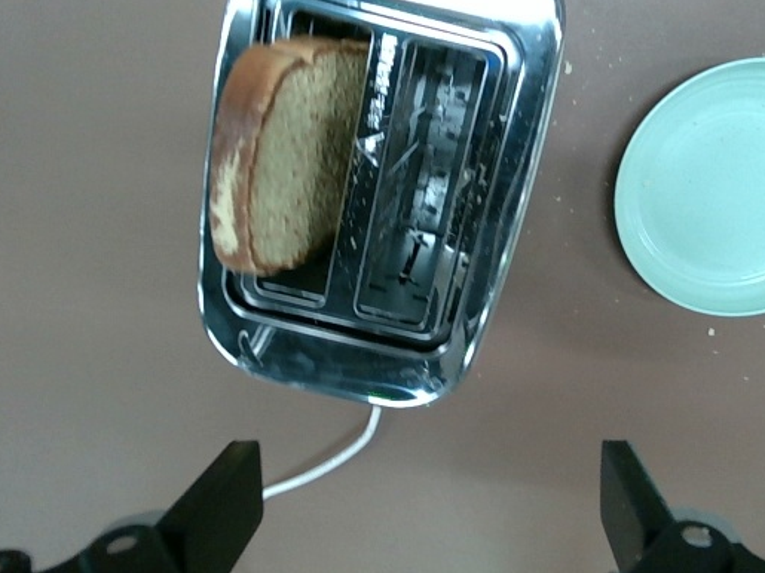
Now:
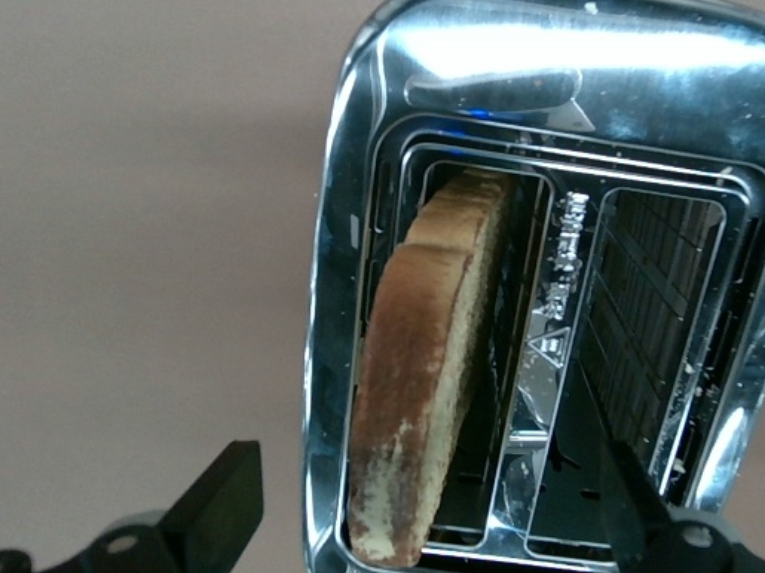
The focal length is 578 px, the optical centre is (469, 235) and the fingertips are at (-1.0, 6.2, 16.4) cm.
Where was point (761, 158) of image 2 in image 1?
[506, 21]
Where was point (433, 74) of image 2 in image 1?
out of view
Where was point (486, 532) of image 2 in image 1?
[326, 293]
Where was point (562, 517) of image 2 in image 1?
[389, 301]
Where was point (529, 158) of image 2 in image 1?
[359, 11]
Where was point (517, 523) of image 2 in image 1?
[348, 286]
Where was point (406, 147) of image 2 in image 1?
out of view
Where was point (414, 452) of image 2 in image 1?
[246, 161]
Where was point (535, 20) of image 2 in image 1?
out of view
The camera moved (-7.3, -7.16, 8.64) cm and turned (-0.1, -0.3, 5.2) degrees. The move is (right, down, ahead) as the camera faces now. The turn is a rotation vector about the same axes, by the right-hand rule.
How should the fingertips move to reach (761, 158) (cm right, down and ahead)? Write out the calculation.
Match in image 1: (506, 21)
Lens distortion: small
Corrected for the turn = (506, 21) rotated by (0.1, 0.3, -5.2) degrees = (489, 17)
Disparity in x = 489 - 761 = -272 px
Pixels from centre = 489 - 469 = 20 px
Depth = (focal length · move right - pixels from centre · move ahead) / disparity = (578 · (-7.3) - 20 · 8.64) / (-272) = (-4219.4 - 172.8) / (-272) = -4392.2 / (-272) = 16.1 cm
Right of the camera = (x - centre x) · depth / focal length = (761 - 469) · 16.1 / 578 = 8.1 cm
Down from the camera = (y - centre y) · depth / focal length = (158 - 235) · 16.1 / 578 = -2.1 cm
Offset = (right, down, depth) - fingertips = (8.1, -2.1, 16.1) - (-1.0, 6.2, 16.4) = (9.1, -8.3, -0.3) cm
If I closed now, would that point be between the fingertips? no
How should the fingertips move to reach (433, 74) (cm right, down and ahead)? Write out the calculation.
Match in image 1: out of view, so can't triangulate
Depth by eye ≈ 15.6 cm
Right of the camera = (x - centre x) · depth / focal length = (433 - 469) · 15.6 / 578 = -1.0 cm
Down from the camera = (y - centre y) · depth / focal length = (74 - 235) · 15.6 / 578 = -4.3 cm
Offset = (right, down, depth) - fingertips = (-1.0, -4.3, 15.6) - (-1.0, 6.2, 16.4) = (0.0, -10.5, -0.8) cm
If I closed now, would that point be between the fingertips? no
